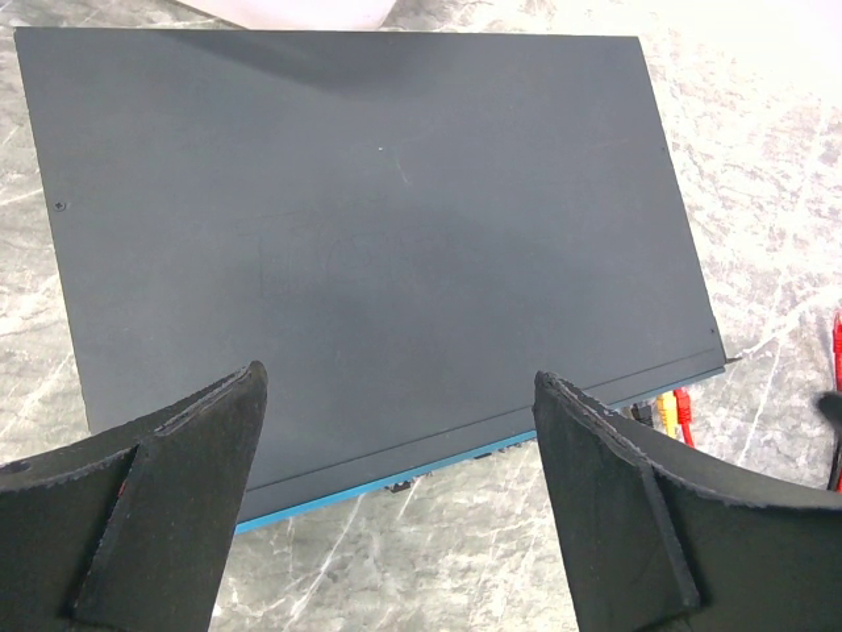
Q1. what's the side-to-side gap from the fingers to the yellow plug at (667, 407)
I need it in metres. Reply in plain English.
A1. Looks like 0.200 meters to the right.

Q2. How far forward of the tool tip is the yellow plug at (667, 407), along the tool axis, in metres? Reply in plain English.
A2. 0.125 meters.

